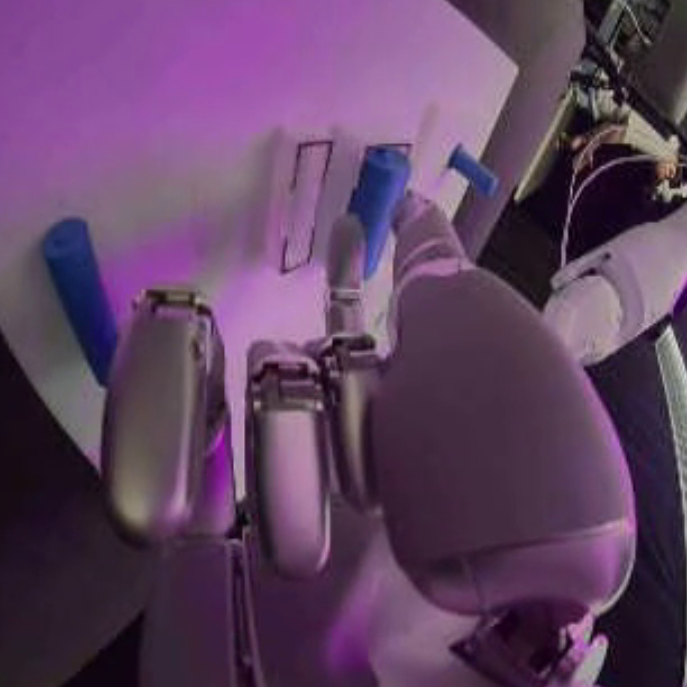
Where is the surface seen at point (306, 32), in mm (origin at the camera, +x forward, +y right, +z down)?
(89, -18, -91)

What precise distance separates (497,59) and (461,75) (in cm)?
6.6

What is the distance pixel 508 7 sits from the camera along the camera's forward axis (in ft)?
0.507

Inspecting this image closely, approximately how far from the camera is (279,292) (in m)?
0.175

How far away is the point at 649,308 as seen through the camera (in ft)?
0.841

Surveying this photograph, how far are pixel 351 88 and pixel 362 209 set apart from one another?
0.159 ft

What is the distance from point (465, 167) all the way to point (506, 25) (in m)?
0.110

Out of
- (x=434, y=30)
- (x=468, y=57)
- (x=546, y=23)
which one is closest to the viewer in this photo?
(x=434, y=30)

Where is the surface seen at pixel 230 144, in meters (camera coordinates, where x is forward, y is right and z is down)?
(0.099, -0.044, -0.057)

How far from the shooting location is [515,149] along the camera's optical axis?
39.3 cm

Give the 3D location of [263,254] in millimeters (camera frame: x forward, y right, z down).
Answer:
(147, -40, -35)

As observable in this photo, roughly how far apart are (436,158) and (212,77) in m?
0.190

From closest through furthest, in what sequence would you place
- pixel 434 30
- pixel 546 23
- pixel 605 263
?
pixel 434 30
pixel 546 23
pixel 605 263

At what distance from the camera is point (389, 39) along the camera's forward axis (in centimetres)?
11.5

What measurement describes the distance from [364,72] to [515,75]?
242 millimetres

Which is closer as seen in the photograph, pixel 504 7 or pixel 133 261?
pixel 133 261

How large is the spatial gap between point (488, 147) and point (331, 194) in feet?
0.896

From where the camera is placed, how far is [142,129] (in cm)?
7.3

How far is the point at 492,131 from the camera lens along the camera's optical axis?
282 mm

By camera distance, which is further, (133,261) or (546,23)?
(546,23)

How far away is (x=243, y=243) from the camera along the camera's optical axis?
13.3 cm

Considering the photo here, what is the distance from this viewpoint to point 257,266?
14.8 cm

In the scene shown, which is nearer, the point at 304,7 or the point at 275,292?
the point at 304,7
